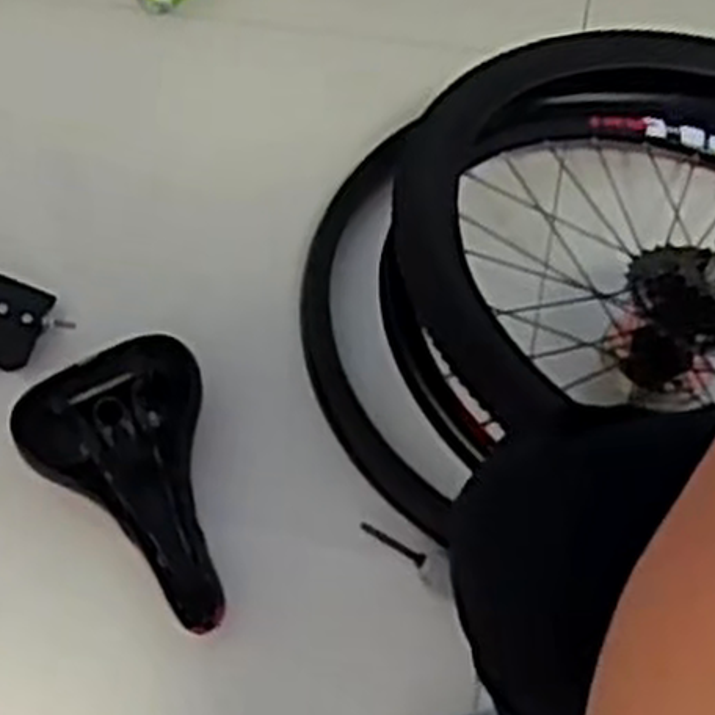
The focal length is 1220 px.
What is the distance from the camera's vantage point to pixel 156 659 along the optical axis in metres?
0.929

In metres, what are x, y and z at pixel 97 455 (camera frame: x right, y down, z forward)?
(-0.205, 0.077, 0.947)

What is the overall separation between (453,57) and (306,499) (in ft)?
1.597

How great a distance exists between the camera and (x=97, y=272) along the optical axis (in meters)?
1.057

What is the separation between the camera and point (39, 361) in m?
1.023

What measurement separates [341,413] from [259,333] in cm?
10.4

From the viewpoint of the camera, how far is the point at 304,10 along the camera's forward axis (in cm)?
120.7

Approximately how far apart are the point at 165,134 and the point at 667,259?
52.7cm

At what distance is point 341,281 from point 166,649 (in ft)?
1.069

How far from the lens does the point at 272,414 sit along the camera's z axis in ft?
3.298

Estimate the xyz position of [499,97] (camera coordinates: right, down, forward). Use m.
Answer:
(0.121, -0.224, 1.076)

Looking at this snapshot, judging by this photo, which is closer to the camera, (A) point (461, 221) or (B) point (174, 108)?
(A) point (461, 221)

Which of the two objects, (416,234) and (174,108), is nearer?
(416,234)

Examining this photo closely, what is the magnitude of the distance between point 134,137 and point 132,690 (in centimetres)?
56.9

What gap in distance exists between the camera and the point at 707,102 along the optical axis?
43.04 inches

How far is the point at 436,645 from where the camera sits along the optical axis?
3.106ft

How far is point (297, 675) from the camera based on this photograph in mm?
928

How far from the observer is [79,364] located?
3.322 ft

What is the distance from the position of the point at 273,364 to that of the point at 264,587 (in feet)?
0.617

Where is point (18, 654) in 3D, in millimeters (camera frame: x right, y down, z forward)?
(-267, 234, 939)
